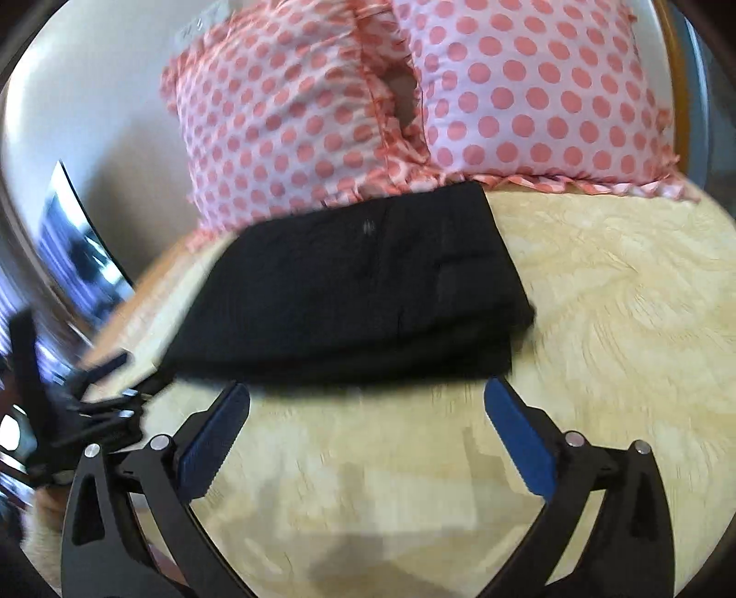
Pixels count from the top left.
depth of the spot at pixel <528, 117> around 23.5 cm
need distance the spot at pixel <524, 462> to the spot at pixel <347, 240> around 21.6 cm
From the camera, how far is the spot at pixel <526, 349>? around 14.9 cm
